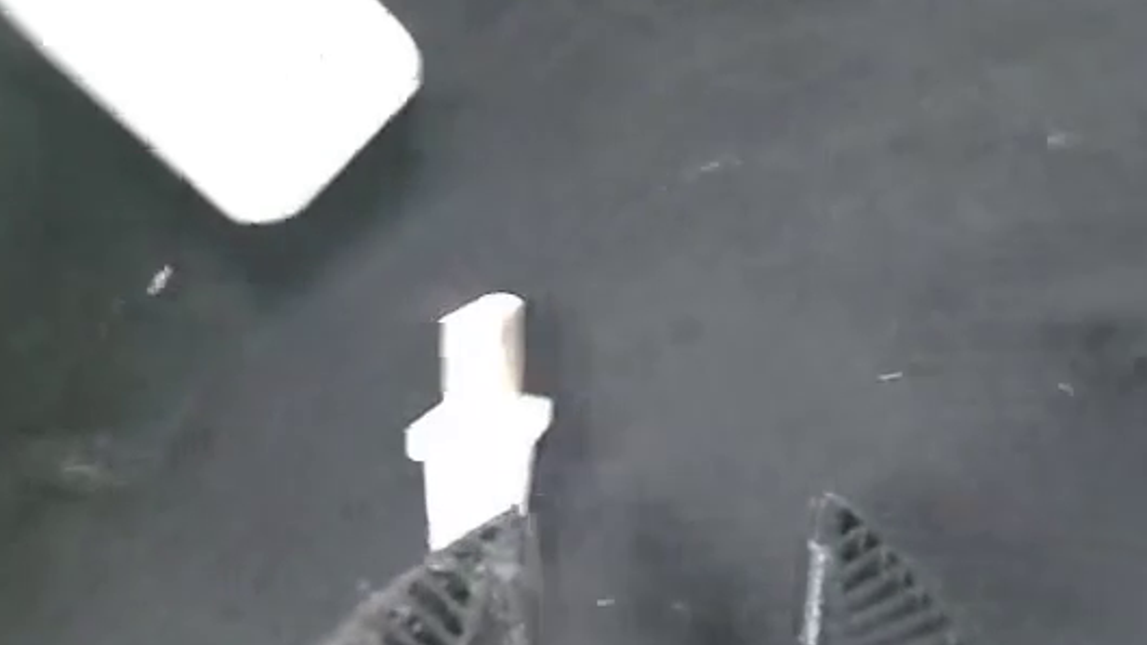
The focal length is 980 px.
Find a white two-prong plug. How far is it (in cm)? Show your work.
Position in the image: (475, 442)
Endpoints: (408, 435), (551, 401)
Apparent size = √((551 - 408)² + (435 - 401)²) = 147 px
True size ≈ 2.1 cm
Depth = focal length · true size / apparent size = 980 · 2.1 / 147 = 14.0 cm
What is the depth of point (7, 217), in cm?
13.4
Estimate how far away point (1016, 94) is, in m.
0.14
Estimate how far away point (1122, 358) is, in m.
0.15
